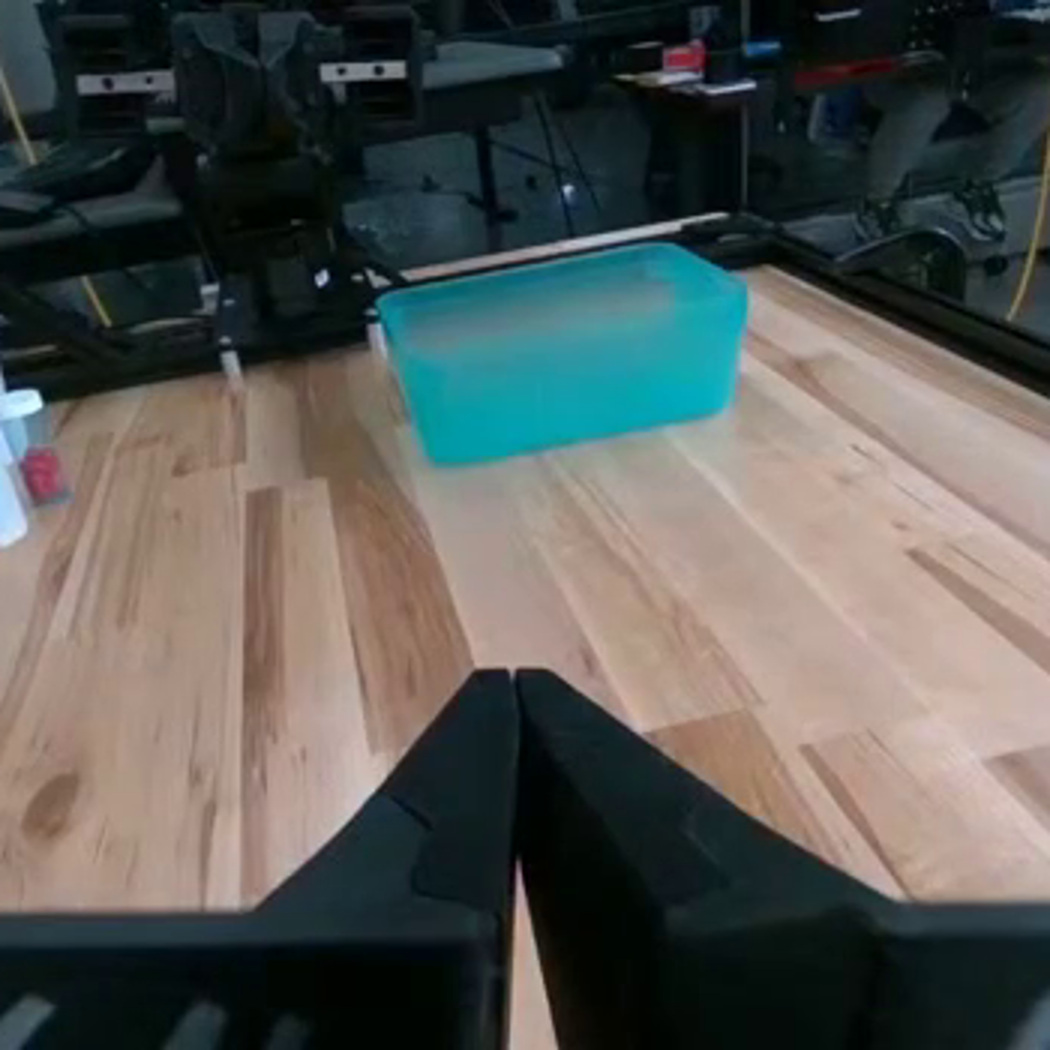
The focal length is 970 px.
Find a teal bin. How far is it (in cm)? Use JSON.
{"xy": [562, 349], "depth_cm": 48.1}
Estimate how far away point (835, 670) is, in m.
0.324
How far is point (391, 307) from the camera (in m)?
0.554
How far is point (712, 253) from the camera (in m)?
0.726
